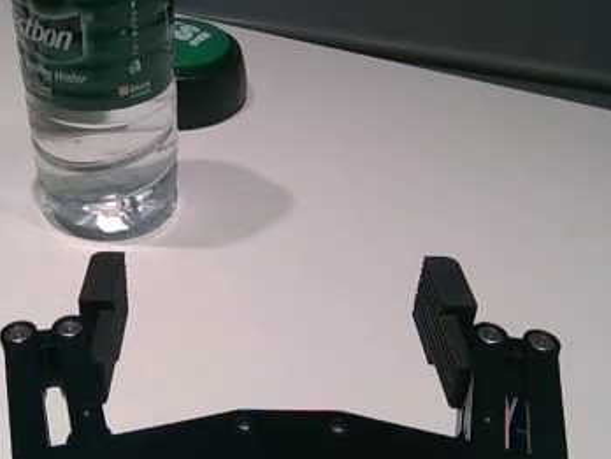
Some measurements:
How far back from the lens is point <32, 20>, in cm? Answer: 23.3 cm
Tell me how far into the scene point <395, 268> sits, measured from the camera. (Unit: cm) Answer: 30.5 cm
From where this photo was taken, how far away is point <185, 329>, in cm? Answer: 26.4 cm
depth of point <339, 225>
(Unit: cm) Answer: 32.2 cm
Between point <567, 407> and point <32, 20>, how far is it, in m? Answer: 0.235 m
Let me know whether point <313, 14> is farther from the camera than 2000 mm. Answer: no
